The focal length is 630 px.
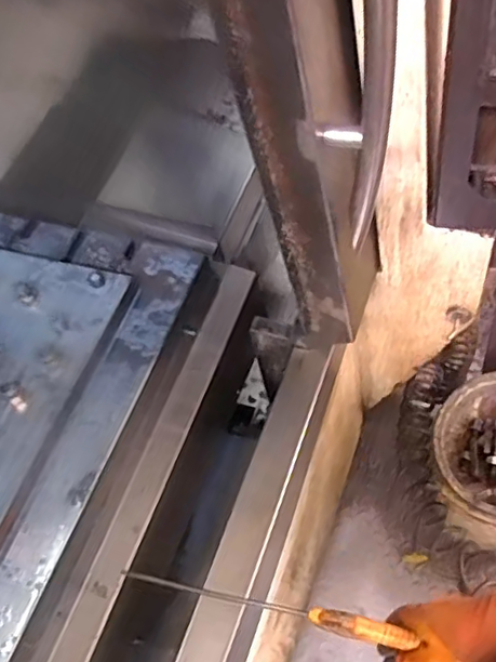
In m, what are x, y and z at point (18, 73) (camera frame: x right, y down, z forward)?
(-0.713, -0.814, 2.371)

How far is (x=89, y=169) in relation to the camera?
62.90 inches

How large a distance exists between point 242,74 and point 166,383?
21.85 inches

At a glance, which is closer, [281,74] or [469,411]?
[281,74]

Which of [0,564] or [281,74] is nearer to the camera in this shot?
[281,74]

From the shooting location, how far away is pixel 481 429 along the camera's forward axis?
3.874ft

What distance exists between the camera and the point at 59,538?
2.973 ft

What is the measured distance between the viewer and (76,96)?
1.549 m

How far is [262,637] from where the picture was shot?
1004 millimetres

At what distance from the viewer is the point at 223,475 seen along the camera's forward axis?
50.72 inches

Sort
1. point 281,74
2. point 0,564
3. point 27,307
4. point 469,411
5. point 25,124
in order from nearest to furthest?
point 281,74
point 0,564
point 27,307
point 469,411
point 25,124

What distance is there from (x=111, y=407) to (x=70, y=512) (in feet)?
0.531

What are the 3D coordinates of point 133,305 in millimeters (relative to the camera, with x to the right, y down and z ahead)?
(-177, -32, 1102)

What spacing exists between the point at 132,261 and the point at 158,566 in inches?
21.64

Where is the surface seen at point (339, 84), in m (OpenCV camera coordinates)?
(0.112, -0.277, 0.766)

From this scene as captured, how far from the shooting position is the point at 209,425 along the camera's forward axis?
4.310 ft

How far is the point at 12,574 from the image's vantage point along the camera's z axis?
87.4cm

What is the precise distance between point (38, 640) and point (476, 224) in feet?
2.791

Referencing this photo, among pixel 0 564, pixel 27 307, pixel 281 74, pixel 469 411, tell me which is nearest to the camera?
pixel 281 74

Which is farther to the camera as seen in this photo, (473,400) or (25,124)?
(25,124)

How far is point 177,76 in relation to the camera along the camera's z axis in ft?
5.117

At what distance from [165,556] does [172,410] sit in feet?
0.993

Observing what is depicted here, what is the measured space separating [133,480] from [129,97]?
92.9 centimetres
